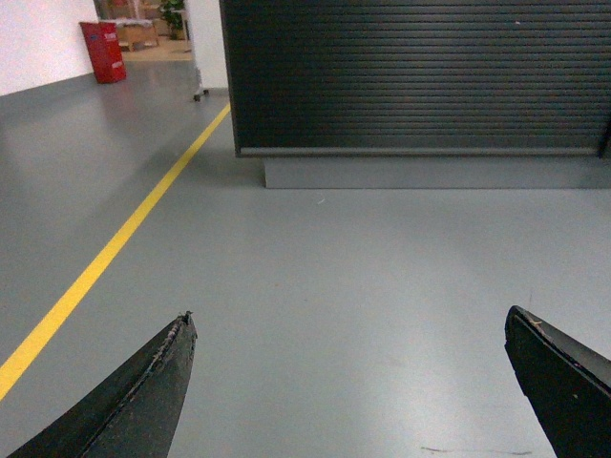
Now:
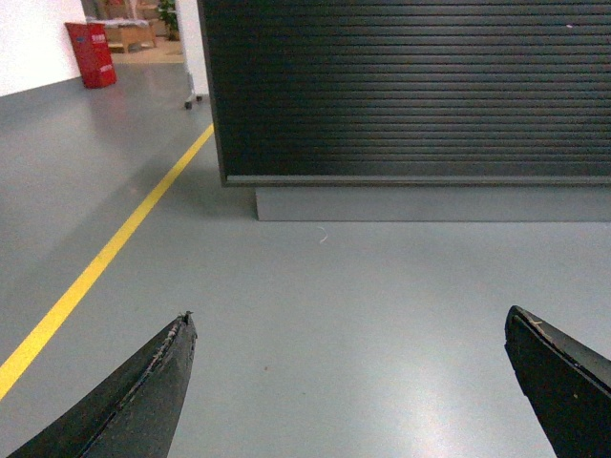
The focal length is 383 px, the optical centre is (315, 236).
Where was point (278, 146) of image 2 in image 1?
[285, 122]
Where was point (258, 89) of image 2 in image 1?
[269, 74]
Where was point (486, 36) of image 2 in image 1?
[455, 30]
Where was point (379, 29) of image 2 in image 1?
[368, 24]
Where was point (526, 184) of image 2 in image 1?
[493, 155]
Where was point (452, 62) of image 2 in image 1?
[428, 51]
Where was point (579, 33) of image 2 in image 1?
[531, 27]
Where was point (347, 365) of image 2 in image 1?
[343, 287]
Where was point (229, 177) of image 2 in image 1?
[242, 149]
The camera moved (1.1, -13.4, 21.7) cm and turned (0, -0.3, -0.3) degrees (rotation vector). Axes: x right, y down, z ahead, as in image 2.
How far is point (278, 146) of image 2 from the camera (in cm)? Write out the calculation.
Match in image 1: (285, 122)
Lens distortion: small
Without the rotation = (285, 122) rotated by (0, 0.3, 0.3) degrees = (288, 122)
Shift in y = 122 − 146 = -24 px
Pixels from centre = 122 − 236 = -114 px
Depth = (focal length × move down − pixels from centre × move ahead) / shift = (383 × (-13.4) − (-114) × 21.7) / (-24) = (-5132.2 − (-2473.8)) / (-24) = -2658.4 / (-24) = 110.8 cm
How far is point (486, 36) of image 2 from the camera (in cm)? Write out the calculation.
Match in image 1: (455, 30)
Lens distortion: small
Without the rotation = (455, 30) rotated by (0, 0.3, 0.3) degrees = (458, 30)
Shift in x = 458 − 486 = -28 px
Pixels from centre = 458 − 315 = 143 px
Depth = (focal length × move right − pixels from centre × move ahead) / shift = (383 × 1.1 − 143 × 21.7) / (-28) = (421.3 − 3103.1) / (-28) = -2681.8 / (-28) = 95.8 cm
